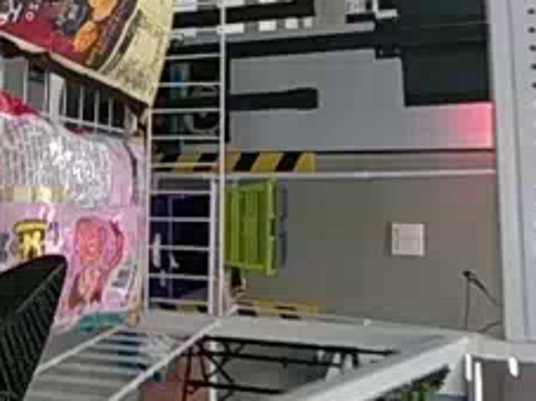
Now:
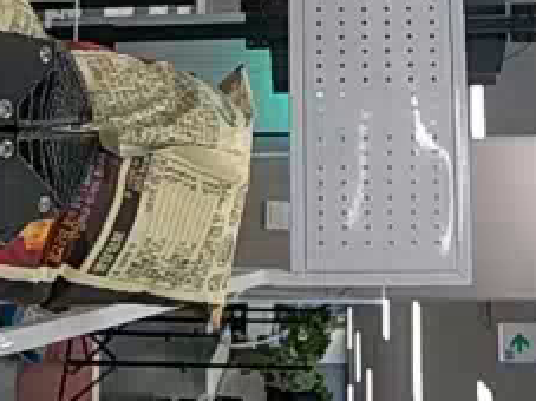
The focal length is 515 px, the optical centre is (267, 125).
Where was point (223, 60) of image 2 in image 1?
[349, 71]
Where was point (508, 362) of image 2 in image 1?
out of view
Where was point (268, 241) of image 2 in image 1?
[393, 267]
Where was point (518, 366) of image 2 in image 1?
out of view
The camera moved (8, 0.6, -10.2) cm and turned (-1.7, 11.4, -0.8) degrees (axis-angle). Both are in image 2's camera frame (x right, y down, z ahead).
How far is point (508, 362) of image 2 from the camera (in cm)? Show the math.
Same point in image 1: out of view, so can't triangulate
Depth ≈ 295.0 cm
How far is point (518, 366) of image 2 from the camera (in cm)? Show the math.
Same point in image 1: out of view, so can't triangulate
Depth ≈ 302.0 cm
